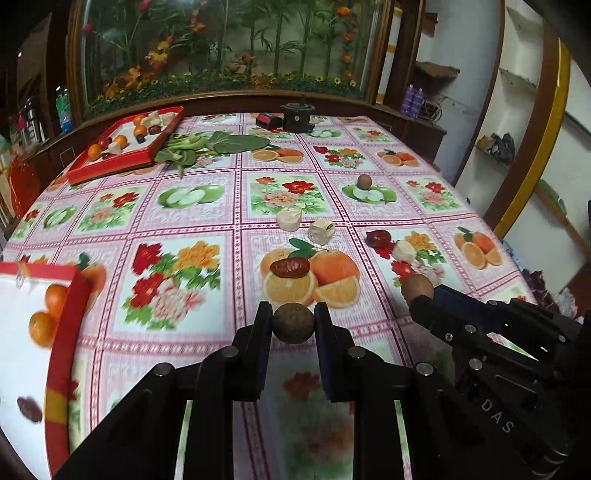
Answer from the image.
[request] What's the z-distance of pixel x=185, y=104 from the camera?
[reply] 33.1 inches
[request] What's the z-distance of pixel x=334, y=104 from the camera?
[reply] 40.2 inches
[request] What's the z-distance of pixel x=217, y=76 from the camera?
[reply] 33.5 inches
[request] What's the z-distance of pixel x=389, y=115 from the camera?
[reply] 41.5 inches
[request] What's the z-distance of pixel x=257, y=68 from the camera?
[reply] 34.4 inches
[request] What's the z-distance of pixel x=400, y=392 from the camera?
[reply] 2.4 inches
